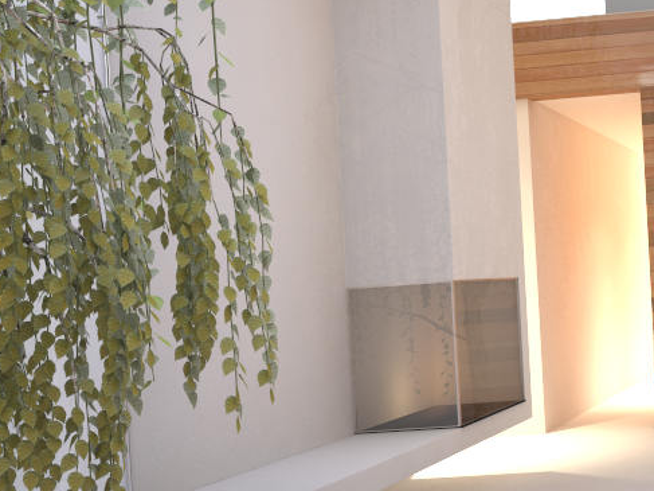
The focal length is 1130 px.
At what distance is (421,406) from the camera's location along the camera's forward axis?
11.6 feet

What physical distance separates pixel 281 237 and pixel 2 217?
226 cm

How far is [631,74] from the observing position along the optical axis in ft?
10.8

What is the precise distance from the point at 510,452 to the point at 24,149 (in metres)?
2.15

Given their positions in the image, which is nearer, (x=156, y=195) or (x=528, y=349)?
(x=528, y=349)

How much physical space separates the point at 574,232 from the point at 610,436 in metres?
0.62

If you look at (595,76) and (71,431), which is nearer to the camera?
(71,431)

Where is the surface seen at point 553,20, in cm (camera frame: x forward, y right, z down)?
(339, 63, -67)

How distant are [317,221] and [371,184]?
200mm

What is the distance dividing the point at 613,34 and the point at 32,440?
88.4 inches

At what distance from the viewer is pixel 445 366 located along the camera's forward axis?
3516 mm

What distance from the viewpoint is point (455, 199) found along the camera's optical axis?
351 centimetres

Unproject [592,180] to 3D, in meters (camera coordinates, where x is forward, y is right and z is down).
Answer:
(3.33, 0.74, -0.20)

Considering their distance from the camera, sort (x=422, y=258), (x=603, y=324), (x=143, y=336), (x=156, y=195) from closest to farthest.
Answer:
1. (x=143, y=336)
2. (x=603, y=324)
3. (x=422, y=258)
4. (x=156, y=195)

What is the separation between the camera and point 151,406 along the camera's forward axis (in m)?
3.92

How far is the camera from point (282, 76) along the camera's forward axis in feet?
12.3

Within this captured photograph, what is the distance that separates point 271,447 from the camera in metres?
3.75

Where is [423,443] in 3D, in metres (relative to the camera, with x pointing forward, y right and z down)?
(3.54, 0.29, 0.60)

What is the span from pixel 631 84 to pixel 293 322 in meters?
1.26

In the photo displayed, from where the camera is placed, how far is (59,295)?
1537 mm

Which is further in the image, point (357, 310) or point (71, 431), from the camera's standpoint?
point (357, 310)

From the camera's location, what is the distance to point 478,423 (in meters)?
3.47

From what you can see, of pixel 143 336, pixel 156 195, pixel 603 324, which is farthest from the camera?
pixel 156 195
